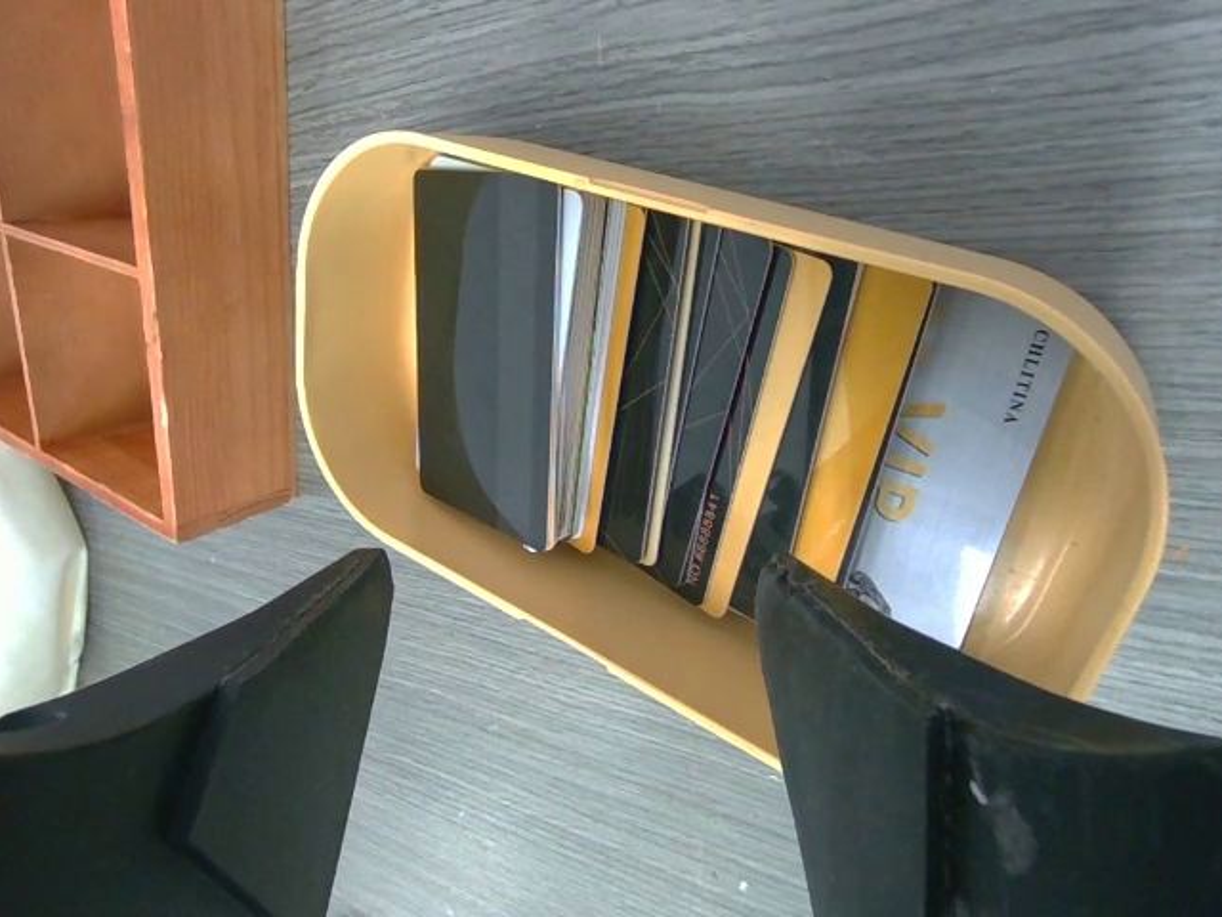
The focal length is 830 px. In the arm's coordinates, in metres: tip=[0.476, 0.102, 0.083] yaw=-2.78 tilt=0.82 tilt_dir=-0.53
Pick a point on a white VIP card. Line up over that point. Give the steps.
White VIP card: pixel (990, 362)
Spot straight below the gripper: (689, 501)
Gap right in the image ~ 0.057 m
Gap up in the image ~ 0.036 m
Image right, in the arm's axes = (cos(yaw), sin(yaw)) = (cos(-2.78), sin(-2.78)) = (-0.935, -0.354)
Image up, in the arm's axes = (-sin(yaw), cos(yaw)) = (0.354, -0.935)
Move = gap right * image right + gap up * image up = 0.057 * (-0.935, -0.354) + 0.036 * (0.354, -0.935) = (-0.041, -0.054) m
Goal = tip + move = (0.476, 0.102) + (-0.041, -0.054) = (0.435, 0.048) m
Distance to move = sqrt((-0.041)**2 + (-0.054)**2) = 0.068 m
Already lined up (within 0.02 m)? 0.068 >= 0.02, so no
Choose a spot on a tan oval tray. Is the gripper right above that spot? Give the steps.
Tan oval tray: pixel (1079, 553)
Spot straight below the gripper: (689, 501)
Gap right in the image ~ 0.077 m
Gap up in the image ~ 0.002 m
Image right, in the arm's axes = (cos(yaw), sin(yaw)) = (cos(-2.78), sin(-2.78)) = (-0.935, -0.354)
Image up, in the arm's axes = (-sin(yaw), cos(yaw)) = (0.354, -0.935)
Move = gap right * image right + gap up * image up = 0.077 * (-0.935, -0.354) + 0.002 * (0.354, -0.935) = (-0.071, -0.029) m
Goal = tip + move = (0.476, 0.102) + (-0.071, -0.029) = (0.405, 0.073) m
Distance to move = sqrt((-0.071)**2 + (-0.029)**2) = 0.077 m
Lined up (within 0.02 m)? 0.077 >= 0.02, so no
